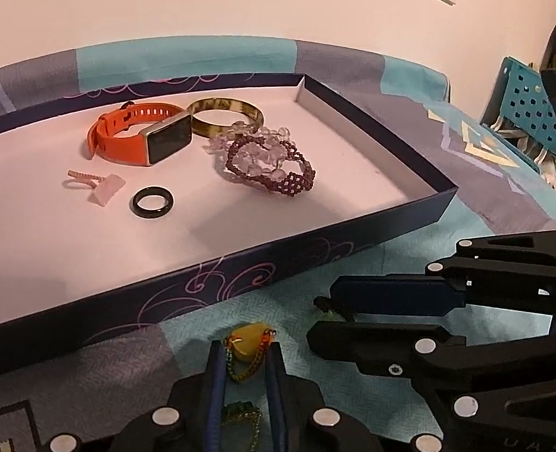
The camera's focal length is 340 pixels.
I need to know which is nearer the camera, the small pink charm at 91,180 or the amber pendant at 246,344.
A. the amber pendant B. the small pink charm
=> A. the amber pendant
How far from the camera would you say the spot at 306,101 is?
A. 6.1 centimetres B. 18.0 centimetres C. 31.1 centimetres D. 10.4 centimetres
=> C. 31.1 centimetres
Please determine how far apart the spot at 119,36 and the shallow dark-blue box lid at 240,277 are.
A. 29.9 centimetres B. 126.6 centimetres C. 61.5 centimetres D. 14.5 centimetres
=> A. 29.9 centimetres
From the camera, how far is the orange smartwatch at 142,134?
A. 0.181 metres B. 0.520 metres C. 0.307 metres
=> A. 0.181 metres
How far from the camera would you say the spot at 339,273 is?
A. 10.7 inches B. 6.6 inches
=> B. 6.6 inches
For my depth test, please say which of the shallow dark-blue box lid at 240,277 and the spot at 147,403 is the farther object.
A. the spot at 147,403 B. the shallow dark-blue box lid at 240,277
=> B. the shallow dark-blue box lid at 240,277
